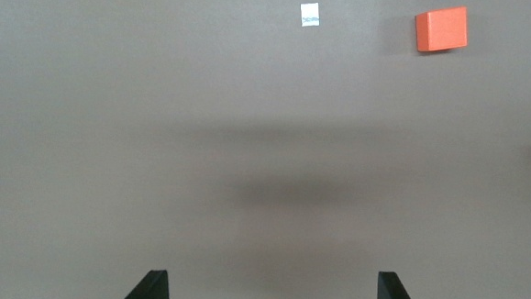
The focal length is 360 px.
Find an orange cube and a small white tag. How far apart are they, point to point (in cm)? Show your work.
Orange cube: at (441, 29), depth ≈ 44.9 cm
Small white tag: at (310, 15), depth ≈ 48.7 cm
Offset in the image plane ≈ 16.8 cm
Depth offset = 48.7 − 44.9 = 3.8 cm
Distance = √(offset in the image plane² + depth offset²) = √(16.8² + 3.8²) = 17.2 cm
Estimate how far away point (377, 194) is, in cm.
55.3
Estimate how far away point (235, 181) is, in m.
0.549
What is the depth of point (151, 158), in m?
0.541
